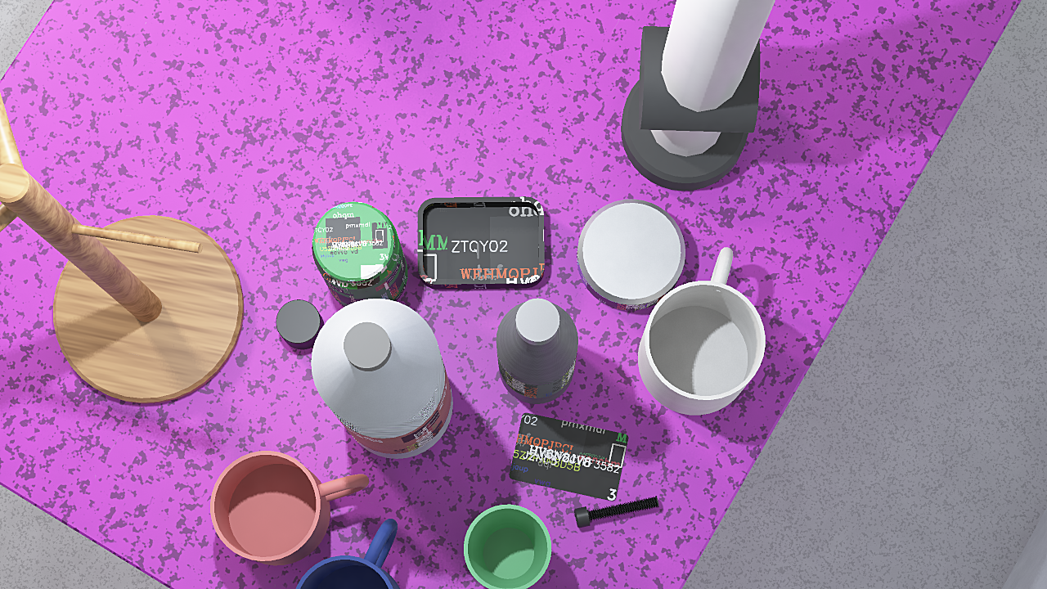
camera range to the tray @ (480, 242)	1.64 metres.
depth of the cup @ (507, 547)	1.59 metres.
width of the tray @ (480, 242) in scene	0.10 metres.
